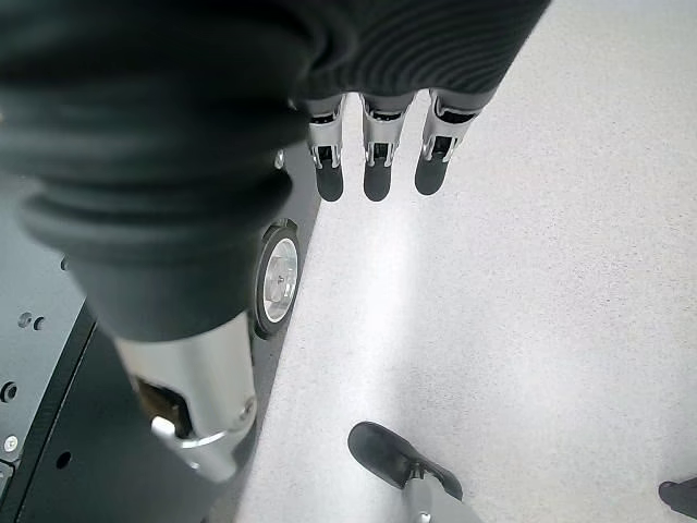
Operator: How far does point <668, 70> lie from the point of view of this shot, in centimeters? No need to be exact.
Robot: 74 cm
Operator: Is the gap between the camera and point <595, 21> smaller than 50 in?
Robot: yes
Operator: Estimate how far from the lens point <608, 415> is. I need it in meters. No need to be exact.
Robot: 0.54 m
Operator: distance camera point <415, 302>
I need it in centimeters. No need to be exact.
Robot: 64 cm
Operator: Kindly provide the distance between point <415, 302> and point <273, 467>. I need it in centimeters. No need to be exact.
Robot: 37 cm
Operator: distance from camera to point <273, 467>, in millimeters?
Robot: 573 mm
